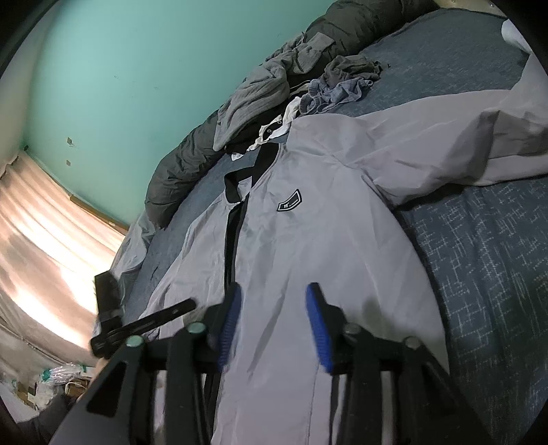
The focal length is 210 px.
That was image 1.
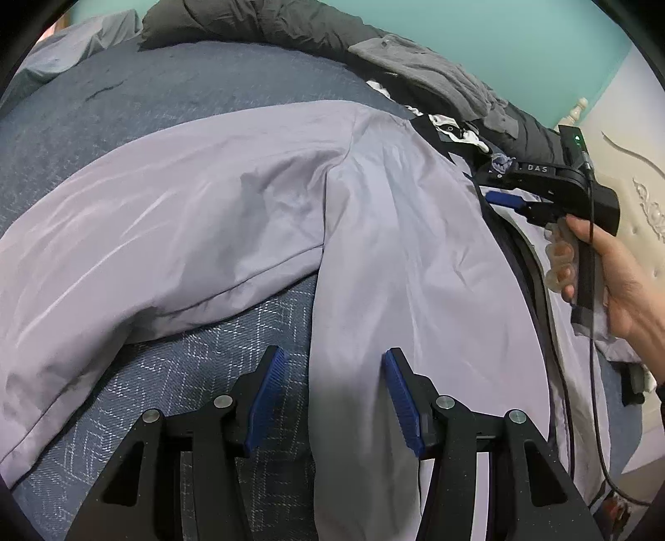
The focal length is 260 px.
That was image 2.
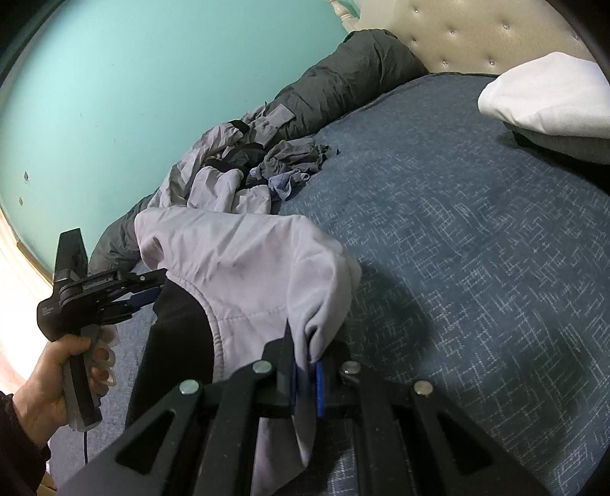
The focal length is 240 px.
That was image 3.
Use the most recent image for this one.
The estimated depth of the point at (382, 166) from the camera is 12 in.
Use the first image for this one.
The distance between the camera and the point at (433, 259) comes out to 5 in.
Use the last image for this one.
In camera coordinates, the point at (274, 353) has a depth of 4 in.
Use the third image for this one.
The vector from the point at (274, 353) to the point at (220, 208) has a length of 15 in.
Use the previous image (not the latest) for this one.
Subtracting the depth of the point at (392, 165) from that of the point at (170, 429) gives -6 in.
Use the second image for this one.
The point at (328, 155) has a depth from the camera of 7 in.
